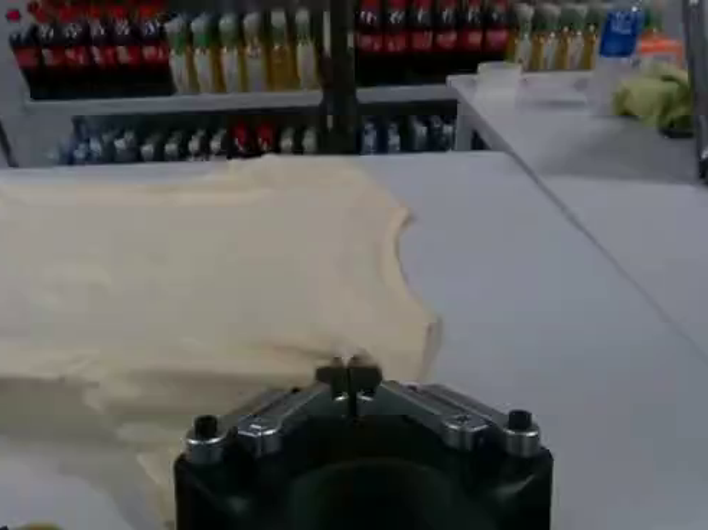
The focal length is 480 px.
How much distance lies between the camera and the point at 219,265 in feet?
1.555

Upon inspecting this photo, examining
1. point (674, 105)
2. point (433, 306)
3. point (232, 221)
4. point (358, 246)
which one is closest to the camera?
point (433, 306)

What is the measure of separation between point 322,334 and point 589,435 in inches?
7.79

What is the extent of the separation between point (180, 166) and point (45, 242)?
0.245 metres

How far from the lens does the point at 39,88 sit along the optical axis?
1375mm

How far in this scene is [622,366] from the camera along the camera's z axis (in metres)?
0.352

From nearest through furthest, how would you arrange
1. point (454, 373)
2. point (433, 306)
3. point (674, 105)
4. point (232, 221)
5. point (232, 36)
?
point (454, 373) → point (433, 306) → point (232, 221) → point (674, 105) → point (232, 36)

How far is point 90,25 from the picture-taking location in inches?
51.34

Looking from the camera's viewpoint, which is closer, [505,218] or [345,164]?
[505,218]

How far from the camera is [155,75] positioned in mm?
1392

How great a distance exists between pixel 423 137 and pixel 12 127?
126.6 centimetres

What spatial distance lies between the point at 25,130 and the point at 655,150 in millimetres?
1669

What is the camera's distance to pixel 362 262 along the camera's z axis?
474 millimetres

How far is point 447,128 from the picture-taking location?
150.1 centimetres

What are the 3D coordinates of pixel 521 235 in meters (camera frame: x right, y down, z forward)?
(0.180, -0.032, 0.522)

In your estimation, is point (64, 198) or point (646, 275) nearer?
point (646, 275)

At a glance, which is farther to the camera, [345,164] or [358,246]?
[345,164]

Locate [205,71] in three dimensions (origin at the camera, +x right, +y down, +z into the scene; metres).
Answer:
(-0.430, -0.559, 1.370)

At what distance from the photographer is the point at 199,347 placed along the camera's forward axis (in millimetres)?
363

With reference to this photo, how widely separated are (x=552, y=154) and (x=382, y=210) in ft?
1.084

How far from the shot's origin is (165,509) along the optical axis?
0.258 m

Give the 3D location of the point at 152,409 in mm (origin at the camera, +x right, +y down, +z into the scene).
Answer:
(-137, 98, 314)

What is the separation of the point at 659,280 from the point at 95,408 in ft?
1.582
